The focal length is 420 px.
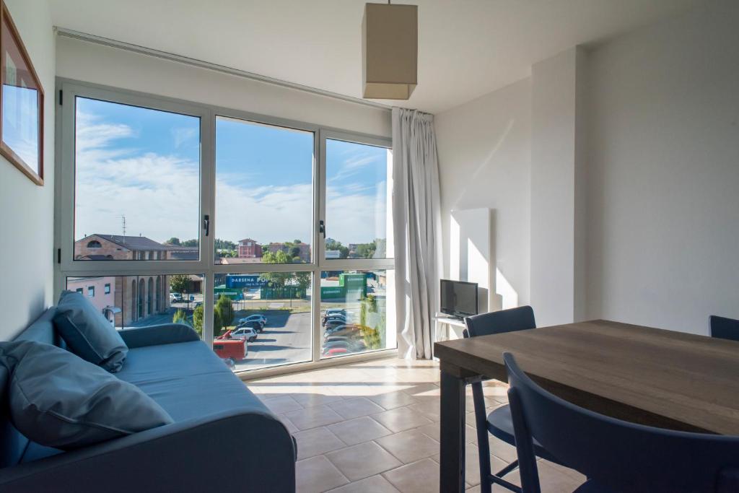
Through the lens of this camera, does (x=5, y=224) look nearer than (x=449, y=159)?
Yes

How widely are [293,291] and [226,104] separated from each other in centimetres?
180

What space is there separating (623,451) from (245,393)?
1672 mm

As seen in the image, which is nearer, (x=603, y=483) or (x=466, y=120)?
(x=603, y=483)

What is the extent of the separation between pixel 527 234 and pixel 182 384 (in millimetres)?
2922

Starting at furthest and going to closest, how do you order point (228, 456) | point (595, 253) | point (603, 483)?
point (595, 253) → point (228, 456) → point (603, 483)

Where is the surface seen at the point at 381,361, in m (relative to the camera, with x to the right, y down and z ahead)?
(0.12, 1.20, 4.34)

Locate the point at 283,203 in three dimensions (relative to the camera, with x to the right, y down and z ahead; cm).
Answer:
(-82, -41, 396)

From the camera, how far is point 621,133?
9.89 ft

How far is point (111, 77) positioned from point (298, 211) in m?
1.81

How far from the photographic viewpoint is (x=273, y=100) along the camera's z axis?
12.7 ft

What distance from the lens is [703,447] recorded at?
0.59m

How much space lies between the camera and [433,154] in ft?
15.2

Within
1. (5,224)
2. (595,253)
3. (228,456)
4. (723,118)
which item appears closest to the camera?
(228,456)

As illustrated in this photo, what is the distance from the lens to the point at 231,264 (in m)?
3.65

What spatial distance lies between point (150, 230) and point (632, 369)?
3332 mm

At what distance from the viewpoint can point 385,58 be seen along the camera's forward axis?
1.80 m

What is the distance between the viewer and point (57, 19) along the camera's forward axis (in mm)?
2777

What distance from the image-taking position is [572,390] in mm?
995

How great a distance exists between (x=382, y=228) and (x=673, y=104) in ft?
9.07

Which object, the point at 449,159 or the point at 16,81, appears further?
the point at 449,159

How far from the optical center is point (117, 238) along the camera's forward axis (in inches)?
126

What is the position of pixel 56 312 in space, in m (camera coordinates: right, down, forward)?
(-1.58, 0.33, 2.10)
